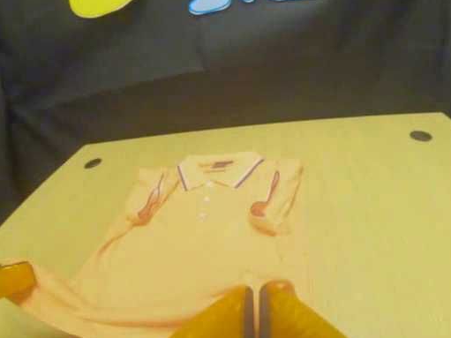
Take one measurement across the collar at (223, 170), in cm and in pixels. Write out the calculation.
True span: about 15.3 cm
Edges: (179, 173), (254, 168)
Span in the image = sqrt((254 - 179)^2 + (173 - 168)^2) = 75 px
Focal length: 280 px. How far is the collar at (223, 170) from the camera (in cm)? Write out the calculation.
Distance from the camera = focal length * true span / span in the image = 280 * 15.3 / 75 = 57.1 cm
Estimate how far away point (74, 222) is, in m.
0.450
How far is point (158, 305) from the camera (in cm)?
28.5
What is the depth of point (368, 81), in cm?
66.4
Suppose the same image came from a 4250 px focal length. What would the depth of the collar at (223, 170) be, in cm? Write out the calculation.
Distance from the camera = focal length * true span / span in the image = 4250 * 15.3 / 75 = 867.0 cm
